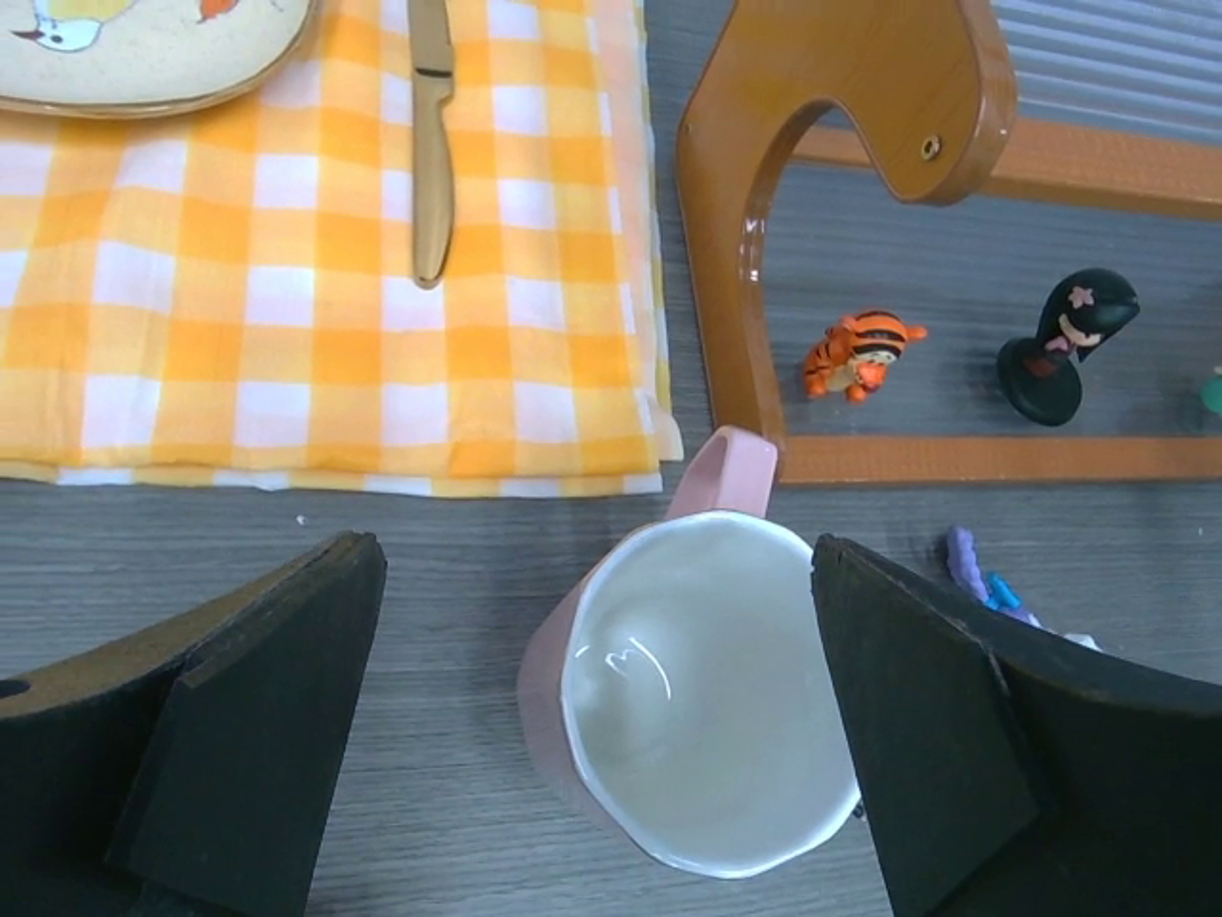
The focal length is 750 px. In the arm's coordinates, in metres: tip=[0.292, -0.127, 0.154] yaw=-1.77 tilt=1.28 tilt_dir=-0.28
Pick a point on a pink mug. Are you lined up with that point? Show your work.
Pink mug: pixel (676, 698)
Where the gripper would land if lowered vertically: (556, 595)
Offset right in the picture ≈ 0.061 m
Offset up in the picture ≈ -0.015 m
Picture right, in the arm's axes = (cos(yaw), sin(yaw)) = (cos(-1.77), sin(-1.77)) = (-0.198, -0.980)
Picture up, in the arm's axes = (-sin(yaw), cos(yaw)) = (0.980, -0.198)
Move = offset right × picture right + offset up × picture up = 0.061 × (-0.198, -0.980) + (-0.015) × (0.980, -0.198) = (-0.027, -0.057) m
Target = tip + move = (0.292, -0.127) + (-0.027, -0.057) = (0.265, -0.184) m
Length of the move = √((-0.027)² + (-0.057)²) = 0.063 m
Lined up (within 0.02 m)? 0.063 ≥ 0.02, so no
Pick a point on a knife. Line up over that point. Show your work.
Knife: pixel (430, 209)
Where the gripper would land if lowered vertically: (556, 595)
Offset right in the picture ≈ -0.041 m
Offset up in the picture ≈ 0.182 m
Picture right, in the arm's axes = (cos(yaw), sin(yaw)) = (cos(-1.77), sin(-1.77)) = (-0.198, -0.980)
Picture up, in the arm's axes = (-sin(yaw), cos(yaw)) = (0.980, -0.198)
Move = offset right × picture right + offset up × picture up = -0.041 × (-0.198, -0.980) + 0.182 × (0.980, -0.198) = (0.186, 0.004) m
Target = tip + move = (0.292, -0.127) + (0.186, 0.004) = (0.478, -0.123) m
Length of the move = √(0.186² + 0.004²) = 0.186 m
Lined up before moving (within 0.02 m)? 0.186 ≥ 0.02, so no
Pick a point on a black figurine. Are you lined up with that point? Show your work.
Black figurine: pixel (1093, 304)
Where the gripper would land if lowered vertically: (556, 595)
Offset right in the picture ≈ 0.232 m
Offset up in the picture ≈ 0.141 m
Picture right, in the arm's axes = (cos(yaw), sin(yaw)) = (cos(-1.77), sin(-1.77)) = (-0.198, -0.980)
Picture up, in the arm's axes = (-sin(yaw), cos(yaw)) = (0.980, -0.198)
Move = offset right × picture right + offset up × picture up = 0.232 × (-0.198, -0.980) + 0.141 × (0.980, -0.198) = (0.092, -0.255) m
Target = tip + move = (0.292, -0.127) + (0.092, -0.255) = (0.384, -0.382) m
Length of the move = √(0.092² + (-0.255)²) = 0.271 m
Lined up (within 0.02 m)? 0.271 ≥ 0.02, so no
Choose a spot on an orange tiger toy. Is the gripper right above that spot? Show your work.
Orange tiger toy: pixel (850, 362)
Where the gripper would land if lowered vertically: (556, 595)
Offset right in the picture ≈ 0.123 m
Offset up in the picture ≈ 0.107 m
Picture right, in the arm's axes = (cos(yaw), sin(yaw)) = (cos(-1.77), sin(-1.77)) = (-0.198, -0.980)
Picture up, in the arm's axes = (-sin(yaw), cos(yaw)) = (0.980, -0.198)
Move = offset right × picture right + offset up × picture up = 0.123 × (-0.198, -0.980) + 0.107 × (0.980, -0.198) = (0.081, -0.142) m
Target = tip + move = (0.292, -0.127) + (0.081, -0.142) = (0.373, -0.269) m
Length of the move = √(0.081² + (-0.142)²) = 0.163 m
Lined up (within 0.02 m)? 0.163 ≥ 0.02, so no
